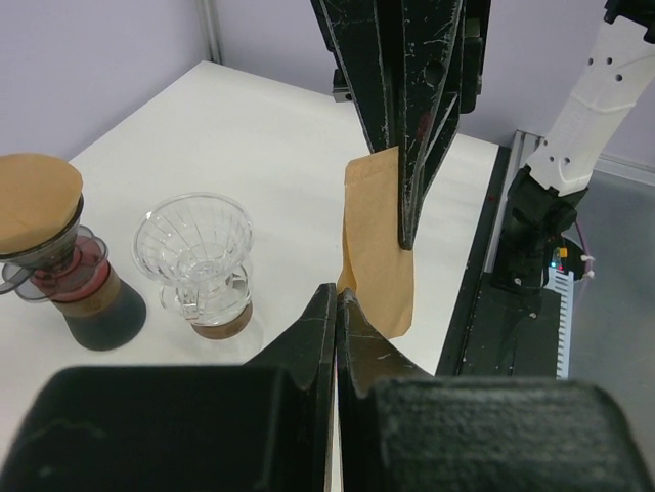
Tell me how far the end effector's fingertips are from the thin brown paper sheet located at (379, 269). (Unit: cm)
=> ~3.5cm
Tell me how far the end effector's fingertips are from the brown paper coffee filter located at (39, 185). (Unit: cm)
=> ~34.3cm
